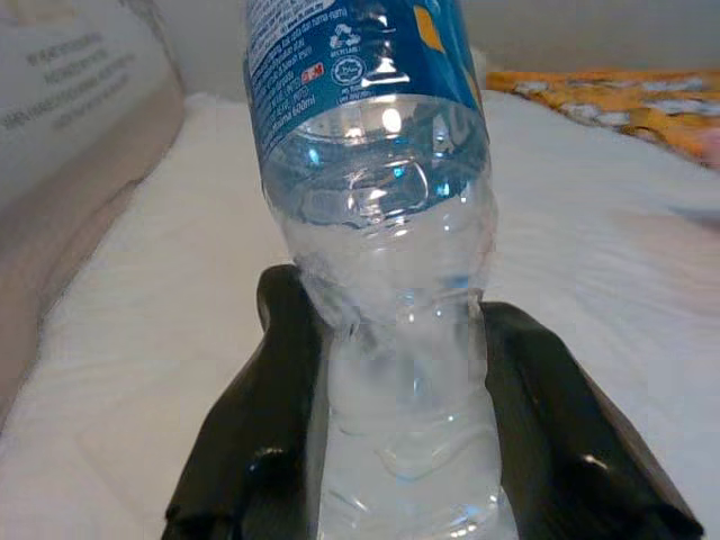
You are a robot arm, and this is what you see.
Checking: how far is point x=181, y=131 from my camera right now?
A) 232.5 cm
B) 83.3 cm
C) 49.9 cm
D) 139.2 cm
B
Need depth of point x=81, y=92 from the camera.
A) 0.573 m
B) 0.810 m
A
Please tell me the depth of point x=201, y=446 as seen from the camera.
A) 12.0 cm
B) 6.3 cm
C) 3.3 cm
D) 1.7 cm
B
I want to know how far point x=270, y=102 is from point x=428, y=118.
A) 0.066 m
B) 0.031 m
B
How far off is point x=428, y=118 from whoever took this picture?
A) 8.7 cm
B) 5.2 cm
A
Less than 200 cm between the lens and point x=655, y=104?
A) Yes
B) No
A
